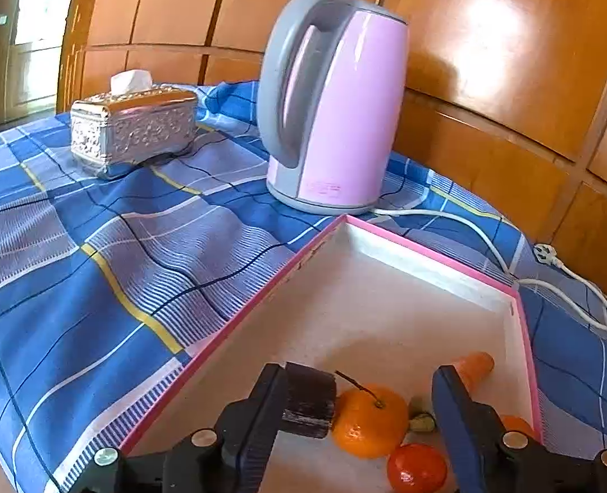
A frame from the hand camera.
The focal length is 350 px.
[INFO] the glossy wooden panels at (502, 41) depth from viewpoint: 15 inches
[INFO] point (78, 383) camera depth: 6 inches
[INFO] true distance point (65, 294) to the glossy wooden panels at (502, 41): 23 inches
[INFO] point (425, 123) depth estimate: 20 inches
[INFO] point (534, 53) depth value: 14 inches
